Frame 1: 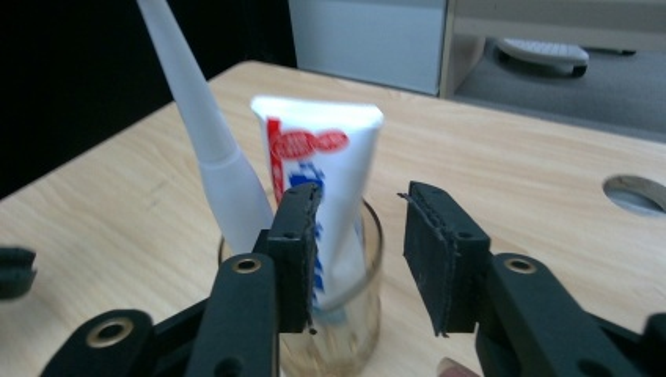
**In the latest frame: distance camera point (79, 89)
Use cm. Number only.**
102.0

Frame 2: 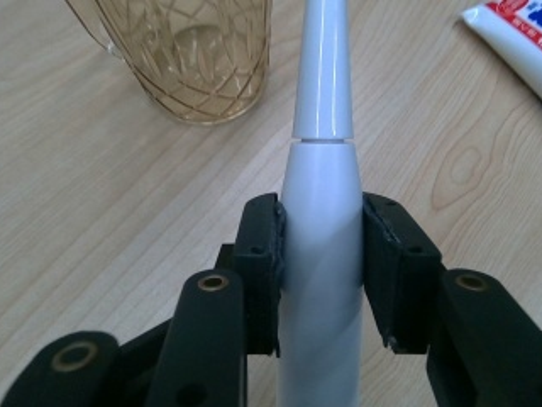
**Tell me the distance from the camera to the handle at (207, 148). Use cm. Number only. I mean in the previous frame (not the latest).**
10.6

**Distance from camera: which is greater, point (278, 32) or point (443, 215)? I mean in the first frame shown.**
point (278, 32)

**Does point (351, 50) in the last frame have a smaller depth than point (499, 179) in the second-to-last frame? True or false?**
true

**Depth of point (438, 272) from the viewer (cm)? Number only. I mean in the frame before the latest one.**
7.8

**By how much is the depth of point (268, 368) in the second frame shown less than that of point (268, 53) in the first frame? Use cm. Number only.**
130.4

